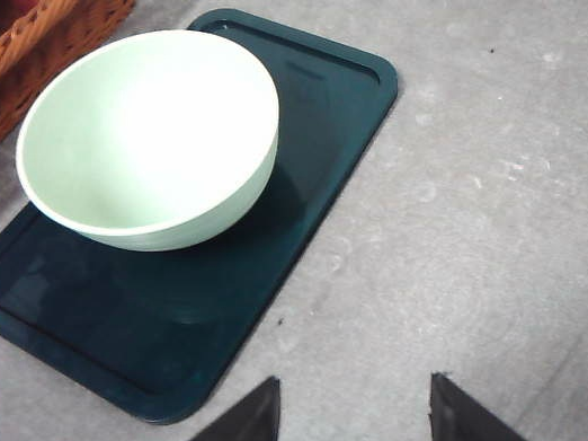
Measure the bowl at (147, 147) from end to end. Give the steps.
True size ≈ 12.7 cm
Edge pixels: (18, 140), (277, 140)
Size in the image = 277 − 18 = 259 px
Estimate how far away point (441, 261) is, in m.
0.289
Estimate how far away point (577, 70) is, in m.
0.347
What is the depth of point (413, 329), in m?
0.271
